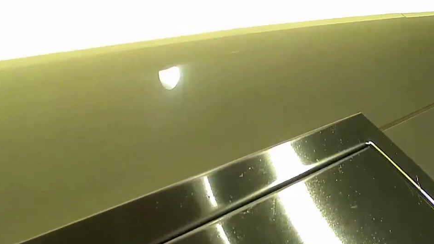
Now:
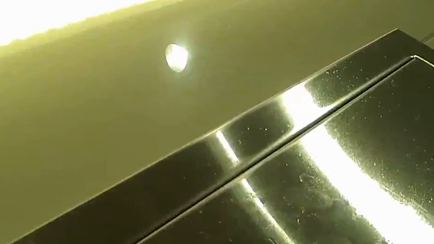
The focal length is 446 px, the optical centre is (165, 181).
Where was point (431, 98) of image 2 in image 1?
[373, 189]
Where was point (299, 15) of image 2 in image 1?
[272, 84]
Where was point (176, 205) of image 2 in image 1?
out of view
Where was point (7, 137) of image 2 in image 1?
out of view
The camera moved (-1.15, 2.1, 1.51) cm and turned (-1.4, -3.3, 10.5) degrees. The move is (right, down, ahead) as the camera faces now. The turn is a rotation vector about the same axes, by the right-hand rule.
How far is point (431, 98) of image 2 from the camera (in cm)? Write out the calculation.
Same point in image 1: (373, 189)
Lens distortion: too large to triangulate
Depth ≈ 24.3 cm
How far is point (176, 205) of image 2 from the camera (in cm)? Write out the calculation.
Same point in image 1: out of view, so can't triangulate
Depth ≈ 17.0 cm
